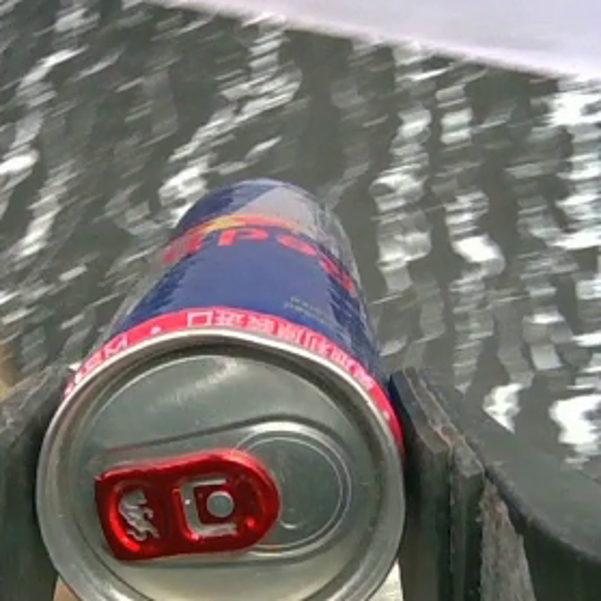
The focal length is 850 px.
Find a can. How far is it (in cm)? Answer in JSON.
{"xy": [222, 511], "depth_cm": 11.7}
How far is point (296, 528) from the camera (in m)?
0.119
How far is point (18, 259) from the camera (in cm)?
59.5
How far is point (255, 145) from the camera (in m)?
0.646
